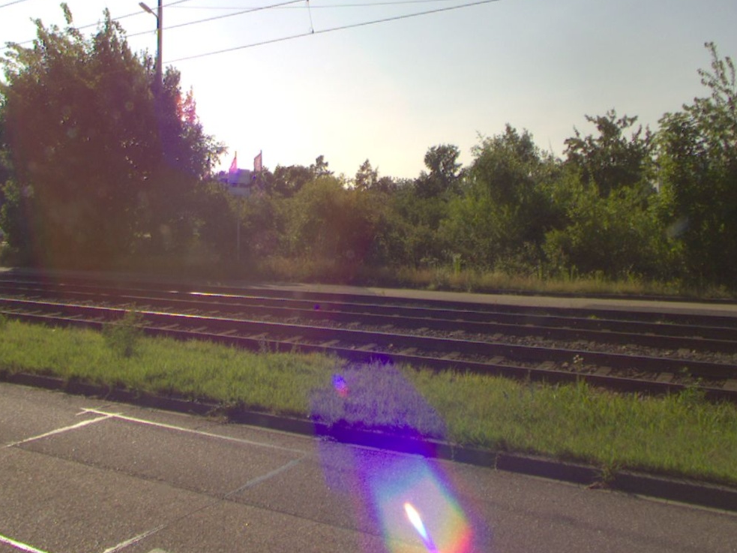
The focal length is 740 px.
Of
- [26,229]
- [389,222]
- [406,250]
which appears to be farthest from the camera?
[26,229]

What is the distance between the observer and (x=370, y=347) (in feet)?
36.0

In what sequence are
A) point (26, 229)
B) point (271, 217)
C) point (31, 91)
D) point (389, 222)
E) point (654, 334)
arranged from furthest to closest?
point (26, 229) > point (31, 91) > point (271, 217) > point (389, 222) > point (654, 334)

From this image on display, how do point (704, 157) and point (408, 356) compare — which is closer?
point (408, 356)

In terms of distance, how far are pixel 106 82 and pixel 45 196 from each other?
6769mm

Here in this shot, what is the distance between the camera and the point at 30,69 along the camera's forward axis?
98.4 feet

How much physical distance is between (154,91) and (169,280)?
35.1 ft

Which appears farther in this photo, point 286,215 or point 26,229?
point 26,229

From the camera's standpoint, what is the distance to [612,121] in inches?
1572

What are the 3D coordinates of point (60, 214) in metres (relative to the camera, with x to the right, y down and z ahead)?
(-14.07, -2.68, 32.02)

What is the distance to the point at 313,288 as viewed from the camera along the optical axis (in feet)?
68.0

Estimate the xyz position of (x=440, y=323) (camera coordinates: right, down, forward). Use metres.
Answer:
(1.18, 0.75, 12.94)

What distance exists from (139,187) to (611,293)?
61.0 ft

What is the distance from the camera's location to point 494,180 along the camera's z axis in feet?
82.9

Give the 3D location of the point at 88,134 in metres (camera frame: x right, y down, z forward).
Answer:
(-11.30, -5.47, 28.26)

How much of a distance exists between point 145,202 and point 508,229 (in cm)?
1458

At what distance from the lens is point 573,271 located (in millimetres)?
21660

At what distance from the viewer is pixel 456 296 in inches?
729

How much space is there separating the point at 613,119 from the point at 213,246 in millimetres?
23352

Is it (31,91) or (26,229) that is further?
(26,229)

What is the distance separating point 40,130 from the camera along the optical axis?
29628mm

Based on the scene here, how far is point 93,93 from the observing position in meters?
28.1

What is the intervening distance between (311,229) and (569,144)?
19240mm
